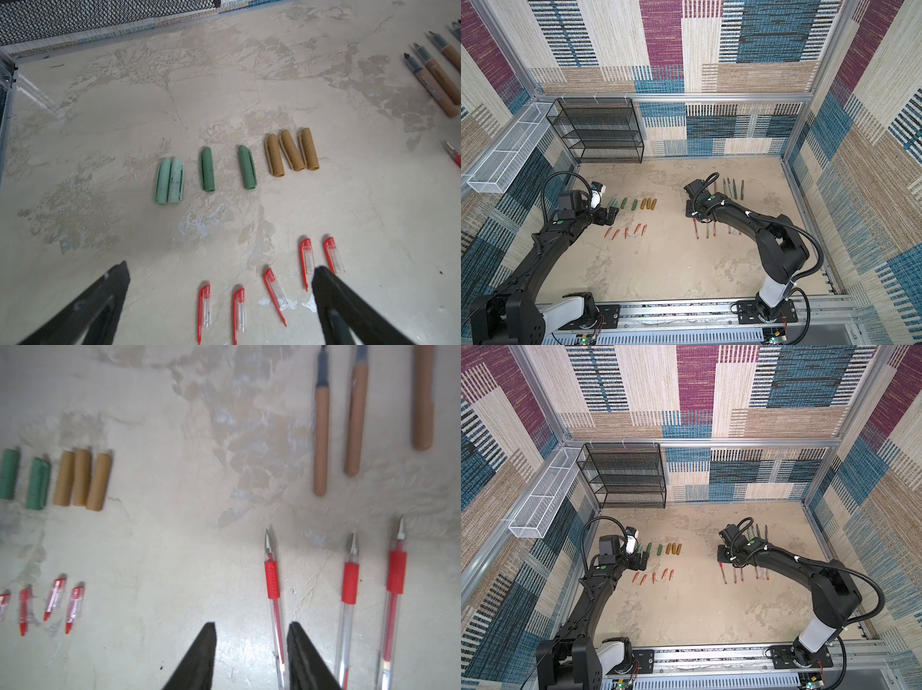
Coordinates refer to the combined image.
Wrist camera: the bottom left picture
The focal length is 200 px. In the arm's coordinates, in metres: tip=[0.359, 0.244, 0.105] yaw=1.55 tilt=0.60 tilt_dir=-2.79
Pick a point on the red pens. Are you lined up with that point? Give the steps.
Red pens: at (350, 593)
Where the gripper would land if it went straight down: (272, 593)
Offset right in the image ~ 0.061 m
Offset up in the image ~ 0.003 m
Image right, in the arm's axes = (cos(yaw), sin(yaw)) = (cos(1.55), sin(1.55)) = (0.021, 1.000)
Image up, in the arm's axes = (-sin(yaw), cos(yaw)) = (-1.000, 0.021)
Move = offset right * image right + offset up * image up = 0.061 * (0.021, 1.000) + 0.003 * (-1.000, 0.021) = (-0.002, 0.061) m
Goal = tip + move = (0.359, 0.244) + (-0.002, 0.061) = (0.357, 0.305) m
Distance to move = sqrt((-0.002)**2 + 0.061**2) = 0.061 m
Lined up (within 0.02 m)? 0.061 >= 0.02, so no
